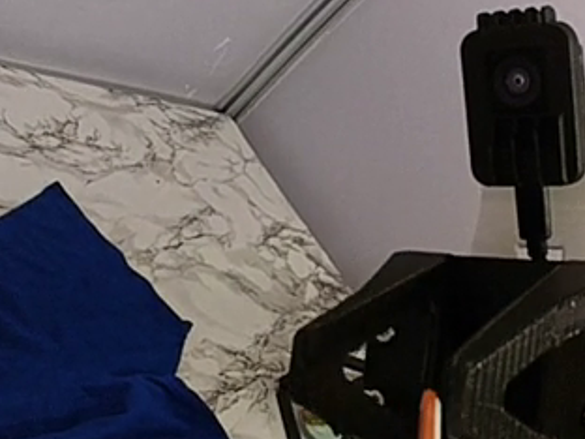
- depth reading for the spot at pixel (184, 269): 23.3 in
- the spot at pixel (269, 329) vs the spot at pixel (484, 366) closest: the spot at pixel (484, 366)
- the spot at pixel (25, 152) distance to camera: 20.9 in
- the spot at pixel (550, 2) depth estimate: 28.4 in
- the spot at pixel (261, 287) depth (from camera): 26.1 in
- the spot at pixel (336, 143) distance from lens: 34.5 in
